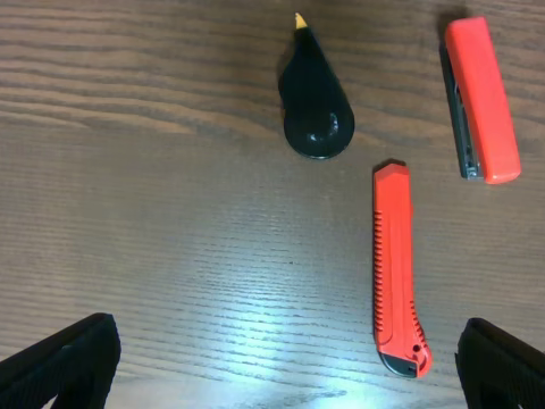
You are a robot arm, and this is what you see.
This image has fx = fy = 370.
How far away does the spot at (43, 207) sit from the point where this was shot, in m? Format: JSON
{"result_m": 0.275}
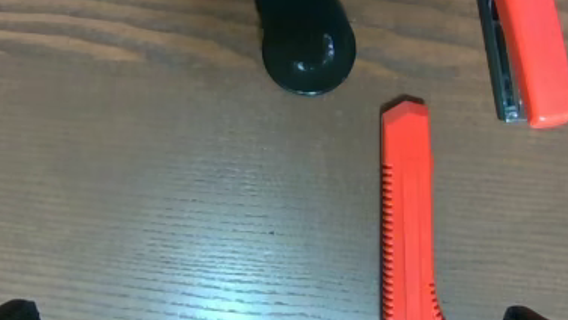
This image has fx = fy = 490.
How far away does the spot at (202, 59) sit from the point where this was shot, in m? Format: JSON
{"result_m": 0.259}
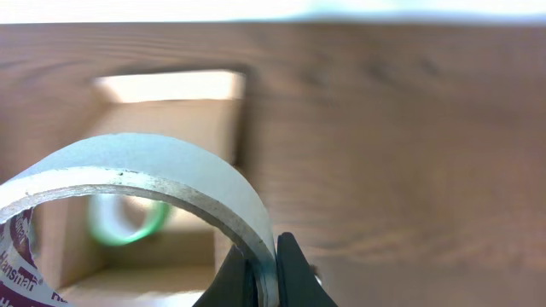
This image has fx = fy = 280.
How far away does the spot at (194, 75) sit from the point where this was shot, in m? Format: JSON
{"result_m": 0.396}
